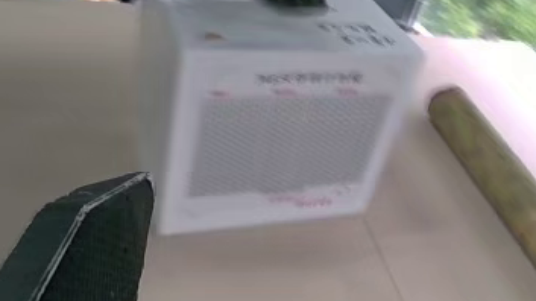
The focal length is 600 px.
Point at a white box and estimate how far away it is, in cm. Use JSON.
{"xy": [274, 105], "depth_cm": 36.3}
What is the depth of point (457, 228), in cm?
47.9
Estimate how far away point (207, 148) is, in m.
0.362
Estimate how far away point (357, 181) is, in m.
0.418
